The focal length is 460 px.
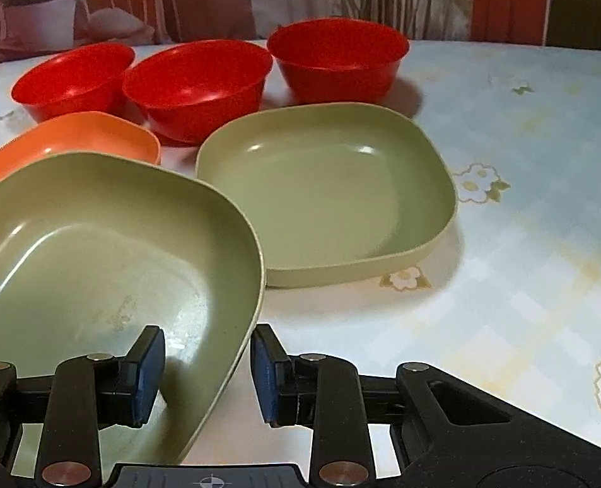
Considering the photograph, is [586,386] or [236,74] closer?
[586,386]

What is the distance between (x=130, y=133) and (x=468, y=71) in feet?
1.06

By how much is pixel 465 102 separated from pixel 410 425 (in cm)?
35.9

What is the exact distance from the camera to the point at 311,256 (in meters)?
0.26

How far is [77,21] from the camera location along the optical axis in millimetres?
589

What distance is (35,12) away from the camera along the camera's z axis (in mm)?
577

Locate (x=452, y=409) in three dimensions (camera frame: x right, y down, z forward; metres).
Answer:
(0.030, 0.031, 0.083)

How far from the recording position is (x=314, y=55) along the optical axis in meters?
0.40

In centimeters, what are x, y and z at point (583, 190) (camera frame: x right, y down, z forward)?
(20.7, -3.5, 29.5)

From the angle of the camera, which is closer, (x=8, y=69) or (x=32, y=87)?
(x=32, y=87)

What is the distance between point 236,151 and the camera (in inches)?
12.34

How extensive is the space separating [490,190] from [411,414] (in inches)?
9.86

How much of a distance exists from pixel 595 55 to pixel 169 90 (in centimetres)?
51.2

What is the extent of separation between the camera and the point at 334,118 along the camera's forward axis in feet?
1.06

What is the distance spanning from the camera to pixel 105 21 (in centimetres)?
58.9

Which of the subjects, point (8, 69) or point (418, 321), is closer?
point (418, 321)

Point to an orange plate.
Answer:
(77,144)

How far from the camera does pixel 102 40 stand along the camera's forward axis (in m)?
0.61
